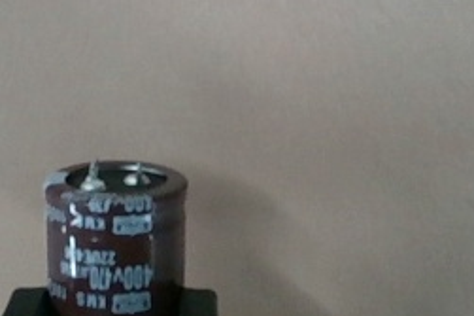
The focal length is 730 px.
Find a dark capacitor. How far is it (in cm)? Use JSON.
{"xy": [114, 282], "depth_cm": 14.4}
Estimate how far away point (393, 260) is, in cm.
19.0
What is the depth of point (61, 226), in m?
0.15
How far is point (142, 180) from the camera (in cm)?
15.2
